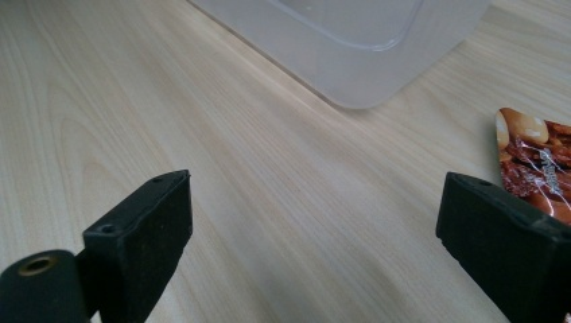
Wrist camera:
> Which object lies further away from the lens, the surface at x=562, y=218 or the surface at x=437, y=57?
The surface at x=437, y=57.
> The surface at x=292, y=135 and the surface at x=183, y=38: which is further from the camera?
The surface at x=183, y=38.
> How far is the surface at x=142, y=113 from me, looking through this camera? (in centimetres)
18.1 cm.
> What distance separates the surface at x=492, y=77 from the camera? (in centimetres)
18.9 cm.
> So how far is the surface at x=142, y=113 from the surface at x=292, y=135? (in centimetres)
9.5 cm.
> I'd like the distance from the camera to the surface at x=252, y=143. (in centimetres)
16.5 cm.
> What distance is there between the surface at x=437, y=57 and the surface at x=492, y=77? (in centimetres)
3.7 cm.
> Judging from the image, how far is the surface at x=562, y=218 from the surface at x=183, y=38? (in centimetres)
25.0 cm.
